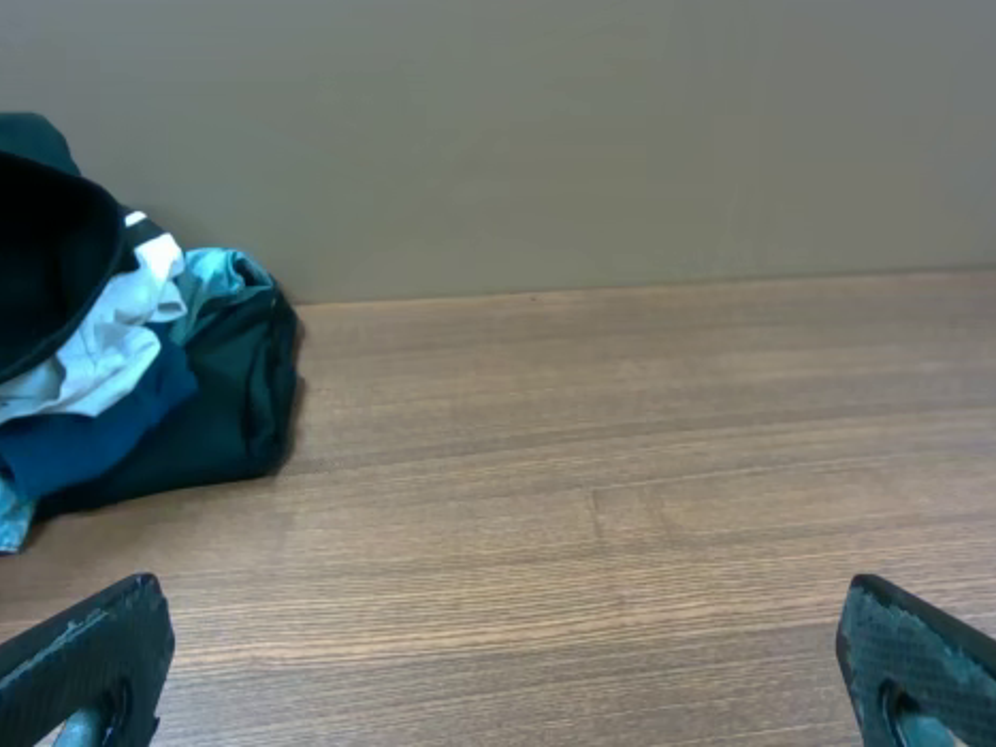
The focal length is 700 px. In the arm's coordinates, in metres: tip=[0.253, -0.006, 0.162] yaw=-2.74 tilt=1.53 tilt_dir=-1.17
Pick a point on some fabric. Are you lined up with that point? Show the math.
Fabric: at (99, 361)
Where the gripper would land if lowered vertically: below the image
Offset right in the image ~ -0.214 m
Offset up in the image ~ 0.243 m
Image right, in the arm's axes = (cos(yaw), sin(yaw)) = (cos(-2.74), sin(-2.74)) = (-0.920, -0.391)
Image up, in the arm's axes = (-sin(yaw), cos(yaw)) = (0.391, -0.920)
Move = offset right * image right + offset up * image up = -0.214 * (-0.920, -0.391) + 0.243 * (0.391, -0.920) = (0.292, -0.140) m
New position = tip + move = (0.253, -0.006) + (0.292, -0.140) = (0.545, -0.146) m
Length of the move = sqrt(0.292**2 + (-0.140)**2) = 0.324 m
Lined up (within 0.02 m)? 0.324 >= 0.02, so no
